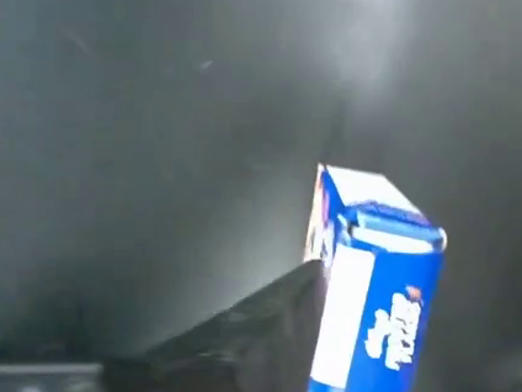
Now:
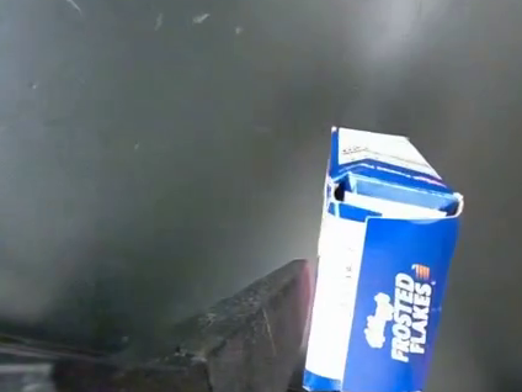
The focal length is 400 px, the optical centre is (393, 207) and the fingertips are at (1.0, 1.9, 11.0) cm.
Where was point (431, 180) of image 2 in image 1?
[419, 219]
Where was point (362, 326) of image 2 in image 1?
[364, 338]
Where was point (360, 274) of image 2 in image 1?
[367, 295]
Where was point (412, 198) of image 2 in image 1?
[406, 232]
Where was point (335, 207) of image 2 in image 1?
[347, 239]
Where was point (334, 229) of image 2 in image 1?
[345, 256]
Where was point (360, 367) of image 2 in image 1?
[360, 375]
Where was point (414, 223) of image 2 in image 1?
[411, 253]
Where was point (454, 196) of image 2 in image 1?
[439, 232]
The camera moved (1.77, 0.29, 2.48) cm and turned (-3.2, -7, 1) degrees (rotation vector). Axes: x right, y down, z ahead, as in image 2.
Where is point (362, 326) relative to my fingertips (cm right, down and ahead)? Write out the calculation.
Same point in image 1: (364, 338)
Lens distortion: small
Without the rotation = (364, 338) rotated by (3.2, 7, -1) degrees = (415, 314)
Parallax in x = 415 - 362 = 53 px
Pixels from centre = 415 - 393 = 22 px
Depth = (focal length * move right - pixels from centre * move ahead) / parallax = (400 * 1.77 - 22 * 2.48) / 53 = (708 - 54.56) / 53 = 653.44 / 53 = 12.3 cm
Right of the camera = (x - centre x) * depth / focal length = (362 - 393) * 12.3 / 400 = -1.0 cm
Down from the camera = (y - centre y) * depth / focal length = (326 - 207) * 12.3 / 400 = 3.7 cm
Offset = (right, down, depth) - fingertips = (-1.0, 3.7, 12.3) - (1.0, 1.9, 11.0) = (-2.0, 1.8, 1.3) cm
Between the fingers? no
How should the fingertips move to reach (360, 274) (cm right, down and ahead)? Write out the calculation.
Same point in image 1: (367, 295)
Lens distortion: small
Without the rotation = (367, 295) rotated by (3.2, 7, -1) degrees = (417, 272)
Parallax in x = 417 - 360 = 57 px
Pixels from centre = 417 - 393 = 24 px
Depth = (focal length * move right - pixels from centre * move ahead) / parallax = (400 * 1.77 - 24 * 2.48) / 57 = (708 - 59.52) / 57 = 648.48 / 57 = 11.4 cm
Right of the camera = (x - centre x) * depth / focal length = (360 - 393) * 11.4 / 400 = -0.9 cm
Down from the camera = (y - centre y) * depth / focal length = (274 - 207) * 11.4 / 400 = 1.9 cm
Offset = (right, down, depth) - fingertips = (-0.9, 1.9, 11.4) - (1.0, 1.9, 11.0) = (-1.9, 0.0, 0.4) cm
Between the fingers? yes
